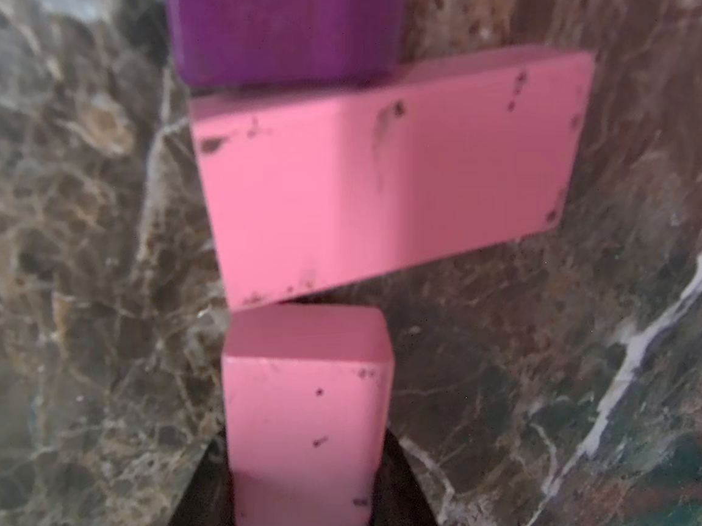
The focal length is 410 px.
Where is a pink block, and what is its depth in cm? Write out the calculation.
Pixel: (357, 183)
Endpoints: (388, 76), (423, 262)
Span in the image = √((423 - 388)² + (262 - 76)²) = 189 px
True span ≈ 3.0 cm
Distance = focal length · true span / span in the image = 410 · 3.0 / 189 = 6.5 cm
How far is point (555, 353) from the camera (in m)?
0.12
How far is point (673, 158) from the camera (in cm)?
9.7
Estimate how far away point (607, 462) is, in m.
0.16
